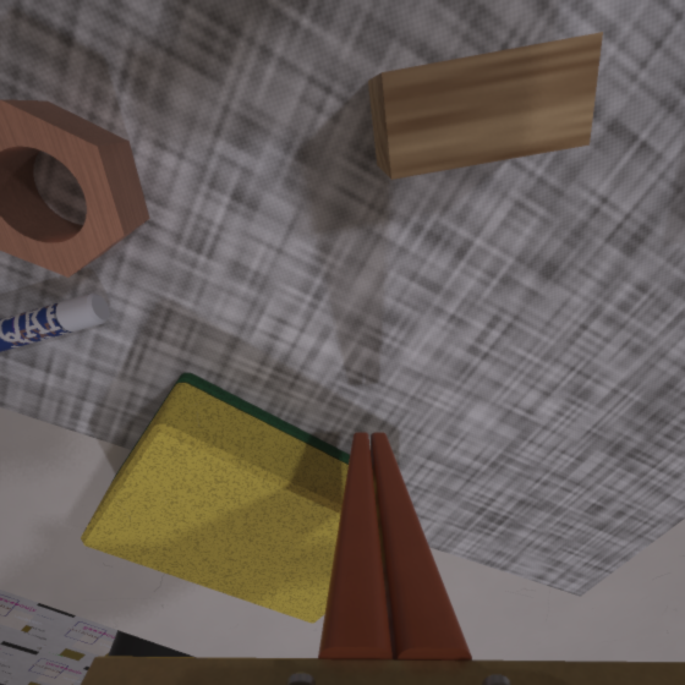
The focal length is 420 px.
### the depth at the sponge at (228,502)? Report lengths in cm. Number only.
15.0

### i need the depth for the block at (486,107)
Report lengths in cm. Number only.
9.6

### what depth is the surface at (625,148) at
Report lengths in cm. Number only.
13.0

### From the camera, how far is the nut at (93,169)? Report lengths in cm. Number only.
10.7

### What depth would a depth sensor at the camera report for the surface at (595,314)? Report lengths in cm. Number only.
15.8

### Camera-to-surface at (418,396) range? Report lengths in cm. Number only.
17.3

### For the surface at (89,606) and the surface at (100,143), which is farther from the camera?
surface at (89,606)

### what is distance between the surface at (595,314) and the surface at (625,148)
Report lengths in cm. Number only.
5.8

